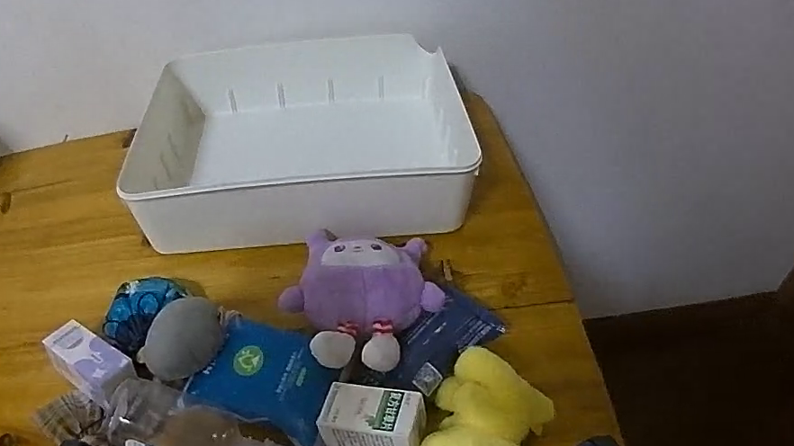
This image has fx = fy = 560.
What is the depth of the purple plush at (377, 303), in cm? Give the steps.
Physical size ≈ 12.3 cm
Edge pixels: (280, 296), (440, 308)
Size in the image = √((440 − 280)² + (308 − 296)²) = 160 px
Distance = focal length × physical size / size in the image = 560 × 12.3 / 160 = 43.0 cm
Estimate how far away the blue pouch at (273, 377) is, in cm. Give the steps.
Physical size ≈ 7.4 cm
Edge pixels: (252, 422), (295, 331)
Size in the image = √((295 − 252)² + (422 − 331)²) = 101 px
Distance = focal length × physical size / size in the image = 560 × 7.4 / 101 = 41.0 cm
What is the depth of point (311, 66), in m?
0.587
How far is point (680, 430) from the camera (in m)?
1.035
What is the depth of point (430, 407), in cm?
39.6
